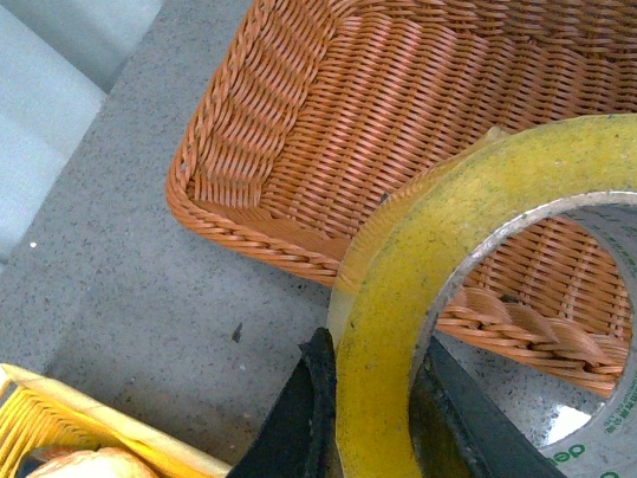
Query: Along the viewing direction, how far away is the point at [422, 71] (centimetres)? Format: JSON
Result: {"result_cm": 32.1}
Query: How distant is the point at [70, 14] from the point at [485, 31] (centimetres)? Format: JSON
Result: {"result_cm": 31.8}
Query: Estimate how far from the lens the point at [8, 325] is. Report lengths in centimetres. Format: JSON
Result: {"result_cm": 35.5}
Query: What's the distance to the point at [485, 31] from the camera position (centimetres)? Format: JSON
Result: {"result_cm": 31.9}
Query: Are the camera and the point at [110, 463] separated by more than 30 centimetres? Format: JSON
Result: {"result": false}
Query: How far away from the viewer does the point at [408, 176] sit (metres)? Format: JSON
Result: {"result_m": 0.300}
